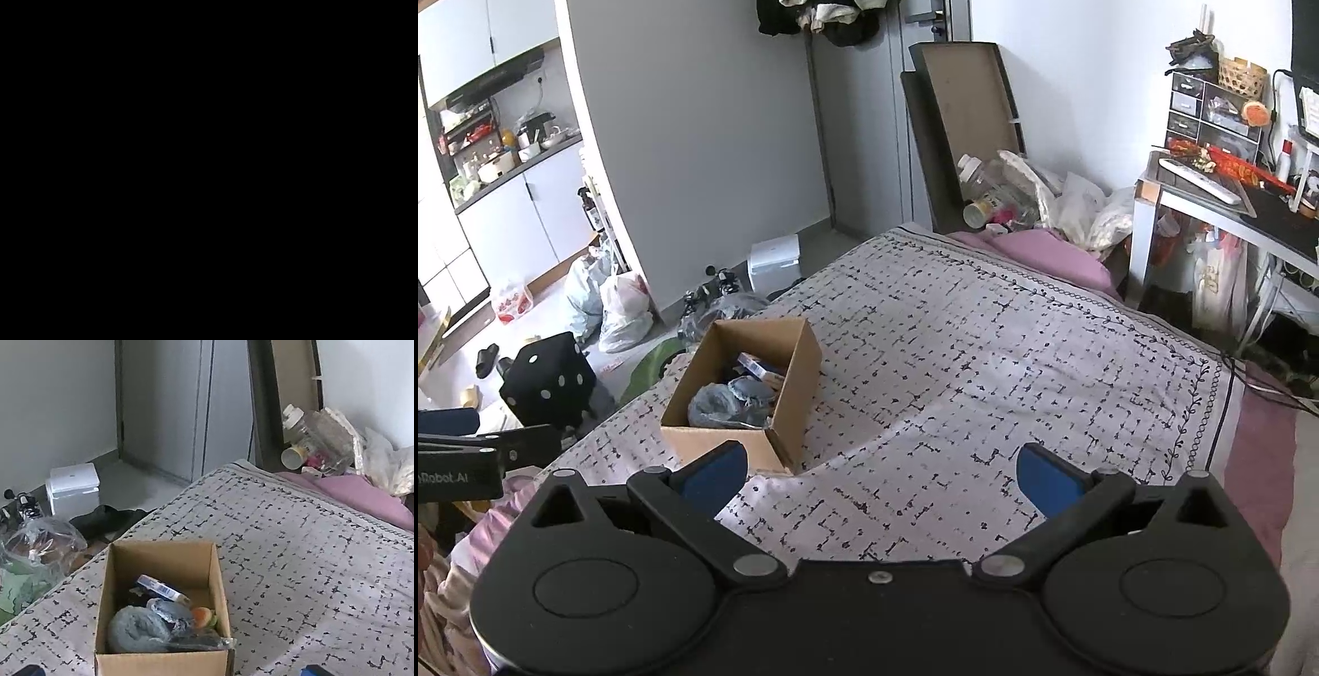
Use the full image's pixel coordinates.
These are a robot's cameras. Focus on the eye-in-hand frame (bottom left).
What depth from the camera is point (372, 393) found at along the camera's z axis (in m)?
1.16

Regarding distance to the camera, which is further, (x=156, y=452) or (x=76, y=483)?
(x=156, y=452)

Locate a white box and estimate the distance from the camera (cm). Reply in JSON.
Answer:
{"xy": [73, 488], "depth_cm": 145.1}

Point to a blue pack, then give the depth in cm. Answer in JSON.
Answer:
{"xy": [160, 587], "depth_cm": 53.1}

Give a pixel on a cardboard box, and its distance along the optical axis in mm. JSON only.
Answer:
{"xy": [164, 671], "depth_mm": 404}

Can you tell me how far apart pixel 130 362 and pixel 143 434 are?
35.2cm

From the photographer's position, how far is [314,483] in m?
0.96

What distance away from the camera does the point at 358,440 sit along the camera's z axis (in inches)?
37.12

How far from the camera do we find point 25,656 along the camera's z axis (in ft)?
1.50

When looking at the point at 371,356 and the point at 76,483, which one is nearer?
the point at 371,356

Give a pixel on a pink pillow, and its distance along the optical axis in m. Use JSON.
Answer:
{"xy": [350, 493], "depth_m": 0.910}

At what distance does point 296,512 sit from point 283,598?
245mm

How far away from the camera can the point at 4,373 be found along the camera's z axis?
1238 millimetres

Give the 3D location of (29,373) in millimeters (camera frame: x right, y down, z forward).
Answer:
(-667, -551, 1337)

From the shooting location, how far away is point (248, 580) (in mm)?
634

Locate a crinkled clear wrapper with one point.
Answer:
(173, 613)

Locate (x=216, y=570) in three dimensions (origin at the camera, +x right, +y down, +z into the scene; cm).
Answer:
(1.2, 8.5, 52.7)

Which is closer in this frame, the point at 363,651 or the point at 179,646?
the point at 179,646

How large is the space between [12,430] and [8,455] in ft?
0.34

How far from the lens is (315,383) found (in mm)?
1250

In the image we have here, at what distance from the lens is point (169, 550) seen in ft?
1.83

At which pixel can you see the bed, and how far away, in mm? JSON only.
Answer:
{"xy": [360, 592], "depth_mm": 622}

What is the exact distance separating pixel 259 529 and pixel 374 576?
237mm
